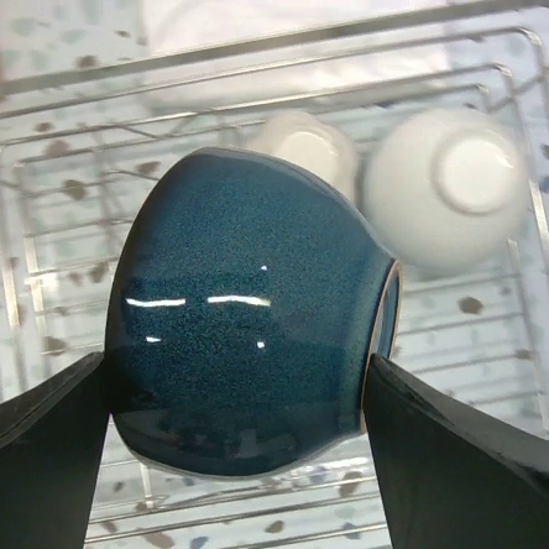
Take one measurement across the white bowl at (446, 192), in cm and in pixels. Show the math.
Actual size ≈ 10.5 cm
Edges: (404, 123), (489, 254)
Size in the image = √((489 - 404)² + (254 - 123)²) = 156 px
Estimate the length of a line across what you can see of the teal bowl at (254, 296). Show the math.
Actual size ≈ 9.3 cm
Edges: (212, 475), (290, 164)
Size in the image = √((290 - 212)² + (475 - 164)²) = 321 px
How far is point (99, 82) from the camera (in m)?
0.40
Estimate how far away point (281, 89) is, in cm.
37.4
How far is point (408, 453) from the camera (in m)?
0.10
